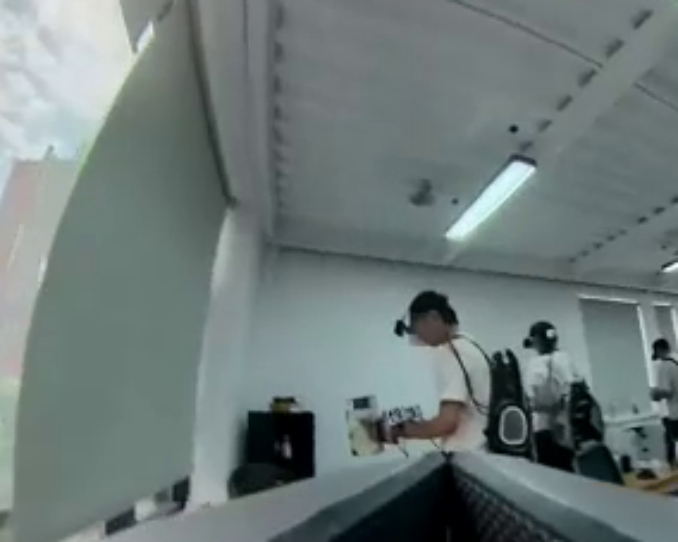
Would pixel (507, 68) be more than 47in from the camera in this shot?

Yes.

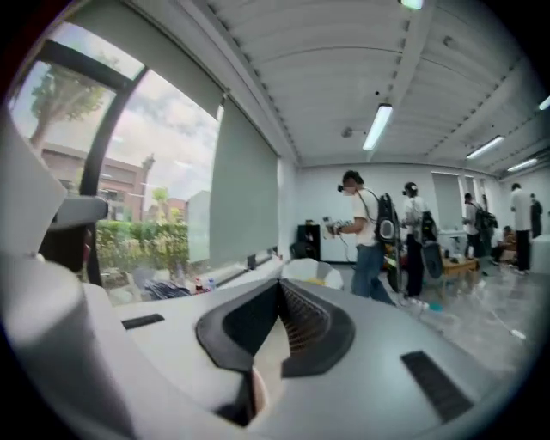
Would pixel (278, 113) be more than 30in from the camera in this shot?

Yes.

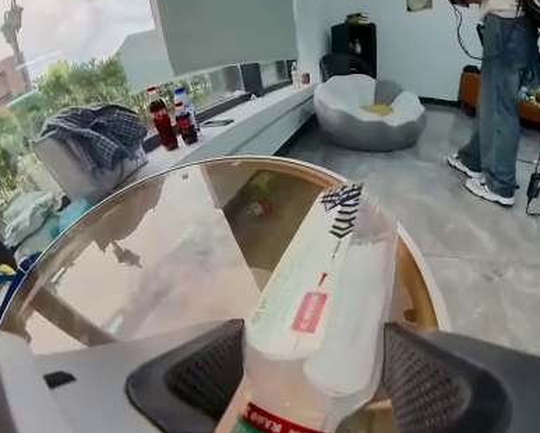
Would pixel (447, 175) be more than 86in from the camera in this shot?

No.

